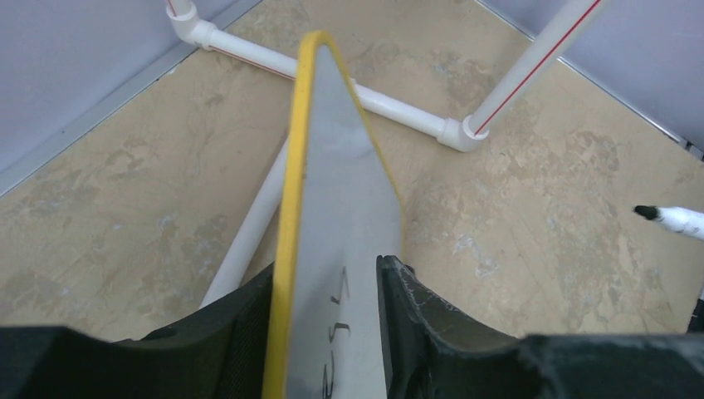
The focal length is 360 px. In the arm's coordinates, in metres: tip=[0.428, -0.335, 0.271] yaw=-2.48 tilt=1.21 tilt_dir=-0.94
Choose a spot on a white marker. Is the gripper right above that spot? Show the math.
White marker: pixel (682, 220)
Where the gripper would land: (337, 264)
Error right in the image ≈ 0.101 m
Error up in the image ≈ 0.003 m
Image right, in the arm's axes = (cos(yaw), sin(yaw)) = (cos(-2.48), sin(-2.48)) = (-0.789, -0.614)
Image up, in the arm's axes = (-sin(yaw), cos(yaw)) = (0.614, -0.789)
Move = error right · image right + error up · image up = 0.101 · (-0.789, -0.614) + 0.003 · (0.614, -0.789) = (-0.078, -0.064) m
New position = tip + move = (0.428, -0.335) + (-0.078, -0.064) = (0.350, -0.399) m
Length of the move = √((-0.078)² + (-0.064)²) = 0.101 m
Lined up (within 0.02 m)? 0.101 ≥ 0.02, so no
